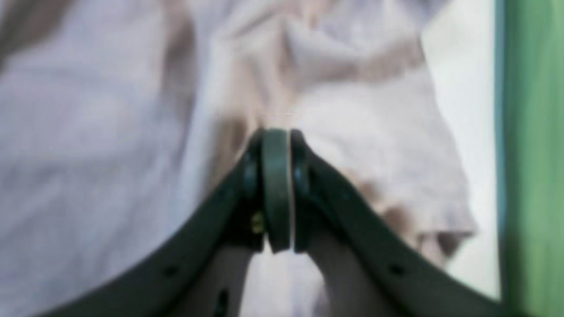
Operator: depth of point <41, 293>
Robot: 13.3 cm
Operator: Measure the straight-line distance from point <283, 221> to point <308, 219>.
Robot: 0.8 cm
Operator: Determine the additional camera distance of point <545, 175> over point <308, 219>.
Robot: 10.5 cm
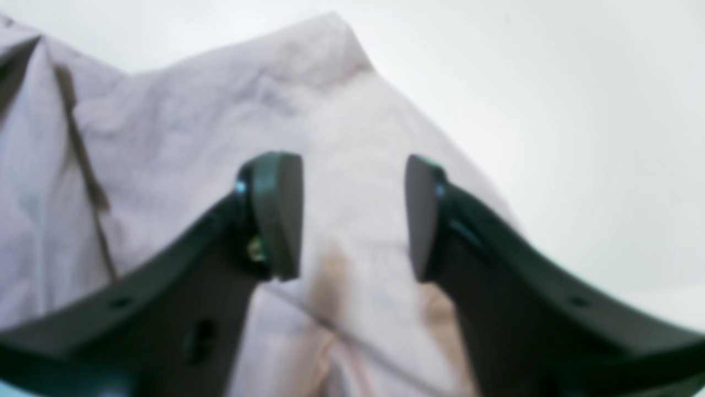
Operator: depth of point <43, 39>
Robot: 15.7 cm
Operator: Measure the straight-line distance from point <30, 290> to point <403, 58>.
Robot: 23.2 cm
Operator: Determine the additional camera distance of point <681, 157> over point <30, 290>.
Robot: 5.8 cm
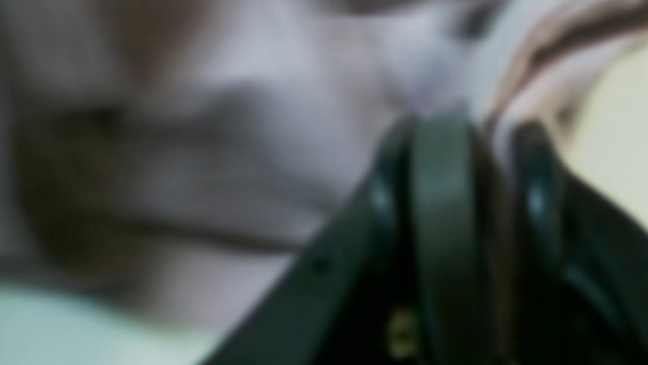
Operator: depth of point <115, 360>
Robot: 22.4 cm
Operator: Measure the straight-line distance from point <276, 320> to point <620, 289>.
Robot: 3.8 cm
